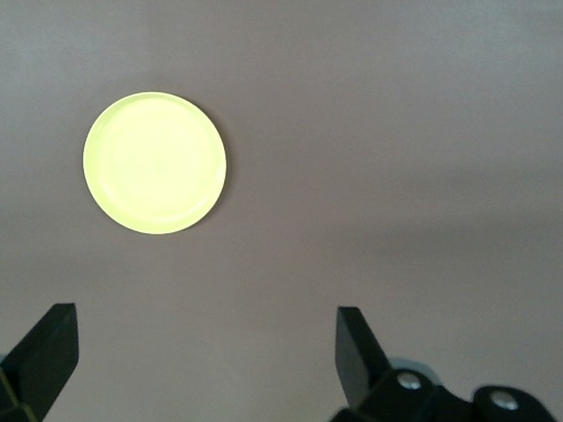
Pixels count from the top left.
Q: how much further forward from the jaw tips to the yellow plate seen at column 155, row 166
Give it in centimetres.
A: 41.2
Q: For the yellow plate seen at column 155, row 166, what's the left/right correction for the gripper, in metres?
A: left: 0.096
